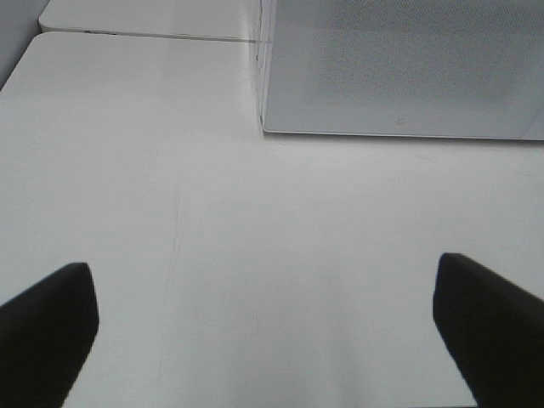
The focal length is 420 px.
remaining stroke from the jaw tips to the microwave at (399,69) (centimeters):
39.1
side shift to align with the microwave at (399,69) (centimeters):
right by 15.3
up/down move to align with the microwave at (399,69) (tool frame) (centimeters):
up by 2.6
